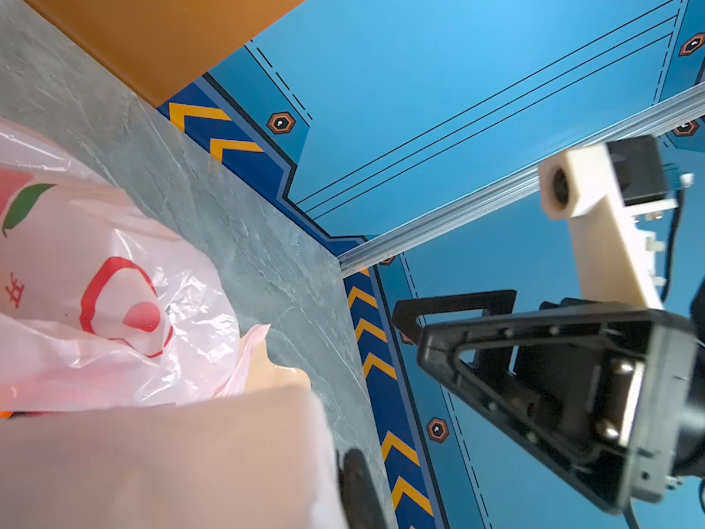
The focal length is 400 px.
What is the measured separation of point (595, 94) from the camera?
753 mm

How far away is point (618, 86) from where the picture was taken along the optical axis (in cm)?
75.1

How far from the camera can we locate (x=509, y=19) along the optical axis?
57.5cm

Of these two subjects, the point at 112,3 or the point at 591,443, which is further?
the point at 112,3

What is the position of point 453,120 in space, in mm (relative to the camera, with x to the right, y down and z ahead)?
(183, -250, 721)

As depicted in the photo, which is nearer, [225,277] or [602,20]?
[225,277]

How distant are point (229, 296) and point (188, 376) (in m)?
0.313

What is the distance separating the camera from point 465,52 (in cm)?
60.7

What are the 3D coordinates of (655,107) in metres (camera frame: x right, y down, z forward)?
(0.626, -0.307, 0.820)

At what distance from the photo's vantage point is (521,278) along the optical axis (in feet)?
2.851

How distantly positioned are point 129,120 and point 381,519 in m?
0.527

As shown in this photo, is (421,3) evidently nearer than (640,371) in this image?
No

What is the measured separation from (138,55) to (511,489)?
89.7 cm

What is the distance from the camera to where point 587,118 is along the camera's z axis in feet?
2.643

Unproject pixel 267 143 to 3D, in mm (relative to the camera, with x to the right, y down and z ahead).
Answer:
(-145, -194, 664)

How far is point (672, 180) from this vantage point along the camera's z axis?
0.190 m

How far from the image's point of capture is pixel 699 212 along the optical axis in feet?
2.515

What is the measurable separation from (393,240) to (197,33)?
0.628 meters

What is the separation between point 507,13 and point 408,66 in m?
0.155

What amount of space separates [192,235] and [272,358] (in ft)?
0.642

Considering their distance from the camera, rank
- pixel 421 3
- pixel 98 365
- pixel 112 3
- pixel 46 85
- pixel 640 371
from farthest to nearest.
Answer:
pixel 421 3, pixel 112 3, pixel 46 85, pixel 98 365, pixel 640 371

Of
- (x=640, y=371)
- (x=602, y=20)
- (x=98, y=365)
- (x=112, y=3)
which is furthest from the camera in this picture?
(x=602, y=20)

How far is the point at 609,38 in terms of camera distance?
2.120 ft
